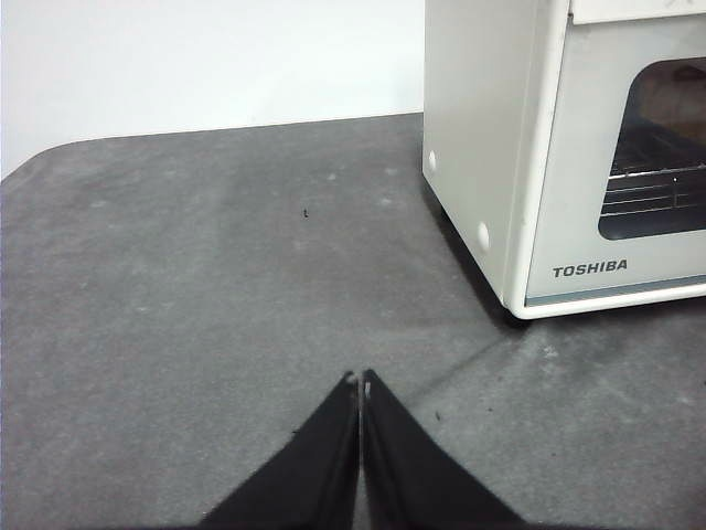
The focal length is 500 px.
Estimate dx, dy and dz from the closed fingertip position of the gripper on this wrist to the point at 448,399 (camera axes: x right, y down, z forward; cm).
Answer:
(4.5, 4.1, 14.4)

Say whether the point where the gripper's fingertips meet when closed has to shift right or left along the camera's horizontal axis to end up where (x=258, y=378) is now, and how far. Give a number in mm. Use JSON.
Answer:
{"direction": "left", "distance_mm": 60}

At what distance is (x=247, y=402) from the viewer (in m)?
0.27

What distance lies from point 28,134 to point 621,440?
737 mm

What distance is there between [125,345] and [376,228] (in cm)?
21.4

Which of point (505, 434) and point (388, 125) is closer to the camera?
point (505, 434)

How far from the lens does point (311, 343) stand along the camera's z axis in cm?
30.9

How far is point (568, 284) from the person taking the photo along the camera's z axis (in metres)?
0.27

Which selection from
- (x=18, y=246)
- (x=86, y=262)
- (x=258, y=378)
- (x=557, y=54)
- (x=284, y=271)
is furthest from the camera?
(x=18, y=246)

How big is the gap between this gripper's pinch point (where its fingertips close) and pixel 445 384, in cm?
16.3

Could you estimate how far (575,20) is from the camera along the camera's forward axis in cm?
19.6

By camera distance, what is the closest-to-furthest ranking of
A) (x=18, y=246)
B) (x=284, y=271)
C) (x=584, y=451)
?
(x=584, y=451) < (x=284, y=271) < (x=18, y=246)

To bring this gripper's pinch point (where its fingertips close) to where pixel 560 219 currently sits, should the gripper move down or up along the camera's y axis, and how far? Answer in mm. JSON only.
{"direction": "up", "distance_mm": 53}

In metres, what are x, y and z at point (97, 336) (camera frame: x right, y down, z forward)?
(-0.171, 0.046, 0.328)

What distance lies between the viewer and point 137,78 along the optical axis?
636 millimetres

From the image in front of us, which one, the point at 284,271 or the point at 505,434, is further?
the point at 284,271

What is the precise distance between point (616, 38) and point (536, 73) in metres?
0.03

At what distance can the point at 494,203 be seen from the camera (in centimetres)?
27.5

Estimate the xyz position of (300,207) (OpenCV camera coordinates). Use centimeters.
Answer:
(-5.7, -5.5, 47.2)

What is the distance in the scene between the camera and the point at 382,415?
94mm

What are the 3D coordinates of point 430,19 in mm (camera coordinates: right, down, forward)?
(50, -177, 362)

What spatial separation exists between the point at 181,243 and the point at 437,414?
0.27 metres

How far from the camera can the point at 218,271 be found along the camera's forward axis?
386mm

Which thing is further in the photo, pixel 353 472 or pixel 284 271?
pixel 284 271

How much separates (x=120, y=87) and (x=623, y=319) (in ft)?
2.06

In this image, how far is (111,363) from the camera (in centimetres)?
30.4

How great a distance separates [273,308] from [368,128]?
38.0 cm
